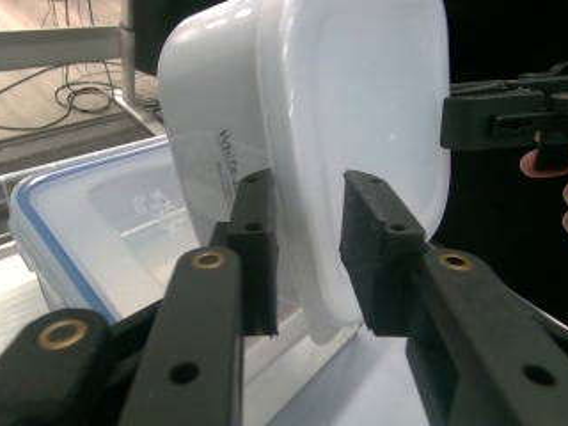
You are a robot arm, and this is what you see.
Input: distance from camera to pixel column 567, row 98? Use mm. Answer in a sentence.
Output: From where the picture was taken, pixel column 567, row 98 is about 163mm away.
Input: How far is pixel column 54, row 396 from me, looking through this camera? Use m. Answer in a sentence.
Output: Measured from the camera, pixel column 54, row 396 is 0.048m away.
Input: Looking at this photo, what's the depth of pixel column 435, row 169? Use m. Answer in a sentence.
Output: From the lens, pixel column 435, row 169 is about 0.201m away.
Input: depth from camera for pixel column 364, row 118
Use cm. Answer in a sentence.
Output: The camera is separated from pixel column 364, row 118 by 16.1cm.
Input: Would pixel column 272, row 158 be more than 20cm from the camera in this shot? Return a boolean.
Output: False
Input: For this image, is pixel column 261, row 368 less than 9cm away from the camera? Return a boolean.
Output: False
